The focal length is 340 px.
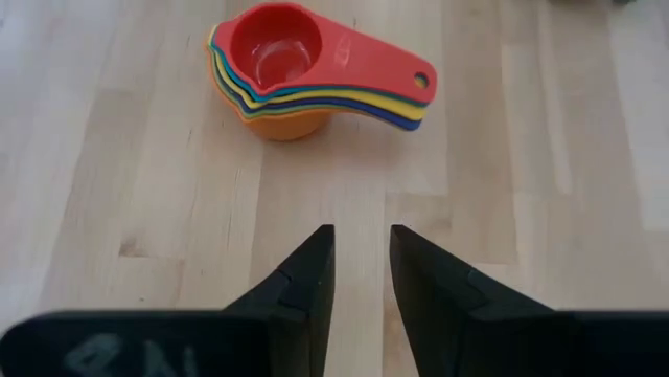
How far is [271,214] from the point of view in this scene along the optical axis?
24.6 centimetres

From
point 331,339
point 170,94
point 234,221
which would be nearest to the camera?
point 331,339

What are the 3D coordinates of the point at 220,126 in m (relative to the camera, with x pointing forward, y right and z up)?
(0.264, -0.088, 0.048)

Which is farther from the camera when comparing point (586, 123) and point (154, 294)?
point (586, 123)

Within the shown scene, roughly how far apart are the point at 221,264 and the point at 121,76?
17.7 centimetres

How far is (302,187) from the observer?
25.1 cm

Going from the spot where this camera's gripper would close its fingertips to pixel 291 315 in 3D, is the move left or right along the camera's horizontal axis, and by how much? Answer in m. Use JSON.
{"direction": "left", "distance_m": 0.017}

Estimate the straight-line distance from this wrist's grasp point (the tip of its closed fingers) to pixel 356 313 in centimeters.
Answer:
13.6

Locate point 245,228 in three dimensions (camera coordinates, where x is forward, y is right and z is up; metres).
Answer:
(0.243, -0.063, -0.029)

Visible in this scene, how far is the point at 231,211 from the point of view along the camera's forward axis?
0.246 meters

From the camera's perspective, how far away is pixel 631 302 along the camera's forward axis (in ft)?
0.753

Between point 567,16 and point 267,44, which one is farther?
point 567,16

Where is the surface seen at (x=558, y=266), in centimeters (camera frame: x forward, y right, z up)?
(23.6, 15.8, -5.5)

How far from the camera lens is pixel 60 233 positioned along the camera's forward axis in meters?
0.241

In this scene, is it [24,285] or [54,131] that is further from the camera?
[54,131]

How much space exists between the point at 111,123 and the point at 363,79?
202 mm

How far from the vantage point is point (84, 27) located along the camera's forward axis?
0.288m

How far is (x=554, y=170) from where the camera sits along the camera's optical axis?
0.255 meters

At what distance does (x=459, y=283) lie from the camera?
0.068m

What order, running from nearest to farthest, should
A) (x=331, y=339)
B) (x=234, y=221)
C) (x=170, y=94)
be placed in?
1. (x=331, y=339)
2. (x=234, y=221)
3. (x=170, y=94)

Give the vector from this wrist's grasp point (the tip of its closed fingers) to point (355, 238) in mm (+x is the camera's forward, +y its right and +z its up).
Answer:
(132, 6, -17)

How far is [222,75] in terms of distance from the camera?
0.209m

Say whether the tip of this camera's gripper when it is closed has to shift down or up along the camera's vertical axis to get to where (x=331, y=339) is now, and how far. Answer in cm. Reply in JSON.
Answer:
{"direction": "down", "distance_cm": 8.2}

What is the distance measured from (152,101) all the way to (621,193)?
0.367 m

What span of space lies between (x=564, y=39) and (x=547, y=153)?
109mm

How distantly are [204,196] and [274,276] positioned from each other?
19.7 centimetres

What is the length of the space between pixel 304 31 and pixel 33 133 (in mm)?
227
